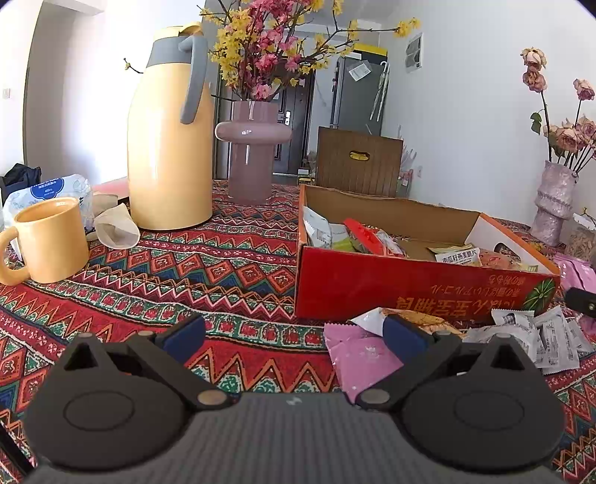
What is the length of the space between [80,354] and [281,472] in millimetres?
74

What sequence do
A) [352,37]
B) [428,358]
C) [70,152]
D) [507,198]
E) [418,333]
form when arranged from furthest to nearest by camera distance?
[70,152] → [507,198] → [352,37] → [418,333] → [428,358]

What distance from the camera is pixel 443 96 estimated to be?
144.2 centimetres

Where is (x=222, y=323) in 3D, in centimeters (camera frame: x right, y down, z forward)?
(-6.0, 6.2, 22.0)

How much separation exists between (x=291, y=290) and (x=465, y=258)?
0.746 feet

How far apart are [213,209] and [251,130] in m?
0.157

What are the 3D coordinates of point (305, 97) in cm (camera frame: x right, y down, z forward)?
(18.2, -255.1, 422.2)

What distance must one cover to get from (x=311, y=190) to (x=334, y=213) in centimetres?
4.9

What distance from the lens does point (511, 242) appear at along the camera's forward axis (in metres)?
0.320

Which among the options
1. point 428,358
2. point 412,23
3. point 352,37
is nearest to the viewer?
point 428,358

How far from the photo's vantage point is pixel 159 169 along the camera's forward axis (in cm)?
33.5

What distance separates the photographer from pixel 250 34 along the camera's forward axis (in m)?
0.321

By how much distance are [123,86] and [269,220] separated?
2.784 metres

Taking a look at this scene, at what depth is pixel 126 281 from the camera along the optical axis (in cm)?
25.2

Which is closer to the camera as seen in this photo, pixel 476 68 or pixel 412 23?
pixel 412 23

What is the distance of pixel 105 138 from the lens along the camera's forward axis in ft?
7.458

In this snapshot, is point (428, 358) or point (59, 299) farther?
point (59, 299)

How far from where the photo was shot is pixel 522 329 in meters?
0.177

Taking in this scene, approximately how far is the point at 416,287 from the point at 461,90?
1.629 m

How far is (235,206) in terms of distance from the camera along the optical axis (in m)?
0.504

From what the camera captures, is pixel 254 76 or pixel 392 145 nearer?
pixel 254 76

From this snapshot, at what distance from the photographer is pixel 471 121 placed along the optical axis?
1.167 metres

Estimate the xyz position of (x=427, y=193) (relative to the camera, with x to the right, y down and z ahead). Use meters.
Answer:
(0.902, -0.374, 1.712)
